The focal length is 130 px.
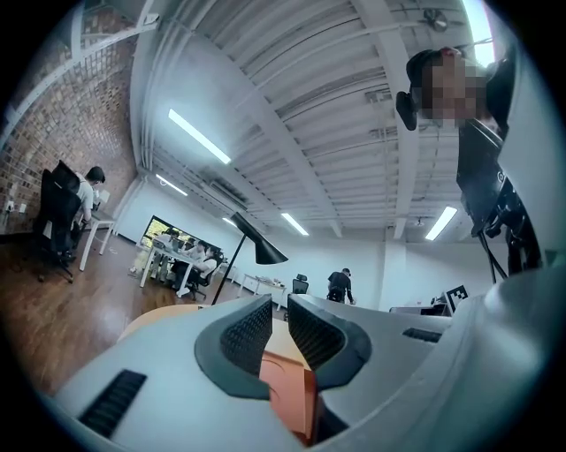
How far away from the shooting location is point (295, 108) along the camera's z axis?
4.619 feet

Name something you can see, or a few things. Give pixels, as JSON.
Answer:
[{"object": "box", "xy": [288, 393]}]

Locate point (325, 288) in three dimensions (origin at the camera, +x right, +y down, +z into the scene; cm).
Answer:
(113.6, 172.0, 323.7)

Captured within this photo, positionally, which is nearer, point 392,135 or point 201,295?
point 392,135

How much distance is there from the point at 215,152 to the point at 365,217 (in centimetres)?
340.4

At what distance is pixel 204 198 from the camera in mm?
4164

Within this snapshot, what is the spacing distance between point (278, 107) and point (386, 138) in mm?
1506

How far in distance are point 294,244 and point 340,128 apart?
3588 millimetres

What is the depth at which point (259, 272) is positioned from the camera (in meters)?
4.65

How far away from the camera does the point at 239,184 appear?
297.3 centimetres

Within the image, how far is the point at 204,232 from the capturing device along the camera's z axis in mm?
4709

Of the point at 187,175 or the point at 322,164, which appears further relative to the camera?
the point at 187,175

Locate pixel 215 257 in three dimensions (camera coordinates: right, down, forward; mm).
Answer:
(-1401, 703, 2546)

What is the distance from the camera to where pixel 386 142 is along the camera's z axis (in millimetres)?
1395

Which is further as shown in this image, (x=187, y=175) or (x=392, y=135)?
(x=187, y=175)

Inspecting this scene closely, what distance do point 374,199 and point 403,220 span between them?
0.75 metres

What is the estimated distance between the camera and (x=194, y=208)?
446.0cm

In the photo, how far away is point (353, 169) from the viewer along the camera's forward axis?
197.9 centimetres
